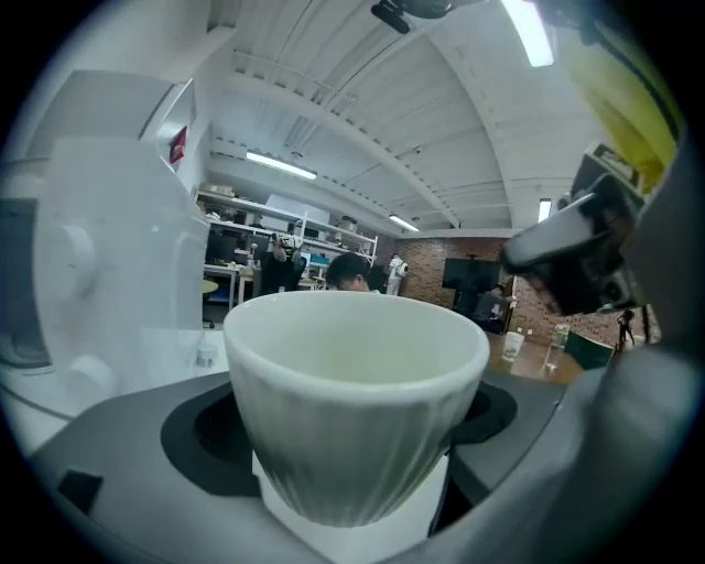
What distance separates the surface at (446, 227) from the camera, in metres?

It's about 4.602 m away.

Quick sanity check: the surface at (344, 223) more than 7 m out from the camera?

No.

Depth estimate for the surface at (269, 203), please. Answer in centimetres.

It's roughly 361.9 cm from the lens.

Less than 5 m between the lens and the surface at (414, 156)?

Yes.

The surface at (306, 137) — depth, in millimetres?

Its depth is about 1797 mm.

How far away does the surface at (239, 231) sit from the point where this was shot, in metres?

Close to 2.687 m.

